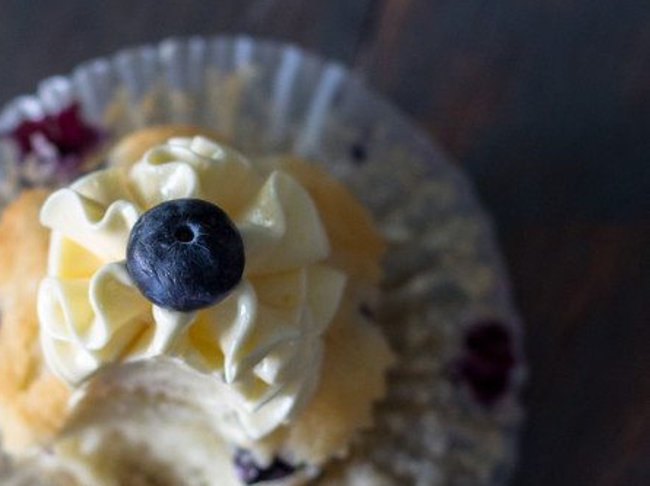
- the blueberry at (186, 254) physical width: 1.6 centimetres
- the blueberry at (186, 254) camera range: 31.7 centimetres
